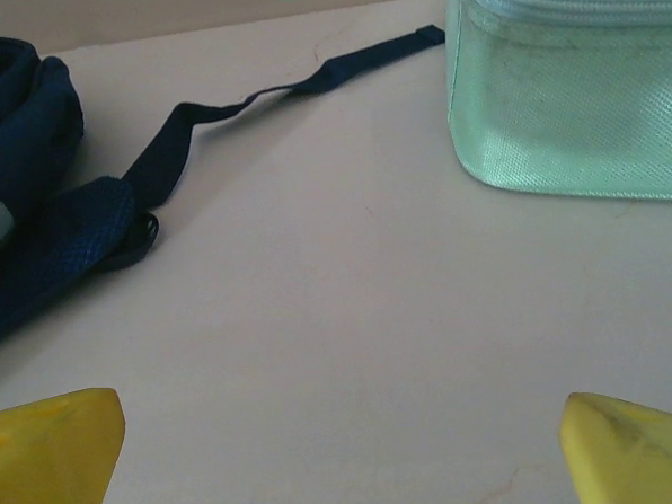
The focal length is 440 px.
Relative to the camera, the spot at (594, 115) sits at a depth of 18 centimetres.
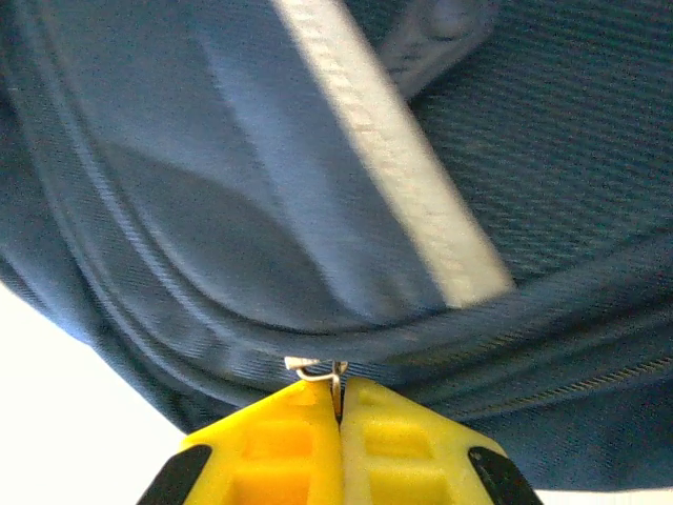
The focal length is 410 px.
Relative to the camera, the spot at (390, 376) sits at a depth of 9 centimetres.
